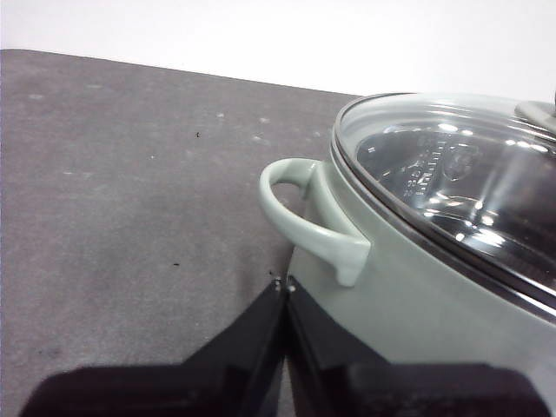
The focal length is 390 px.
Which one is more in the foreground, the point at (x=333, y=251) or the lid located at (x=451, y=183)? Answer: The point at (x=333, y=251)
Which one is more in the foreground, the point at (x=76, y=121) or the point at (x=135, y=88)? Answer: The point at (x=76, y=121)
Which one is more in the foreground, the point at (x=380, y=142) or the point at (x=469, y=199)? Answer: The point at (x=380, y=142)
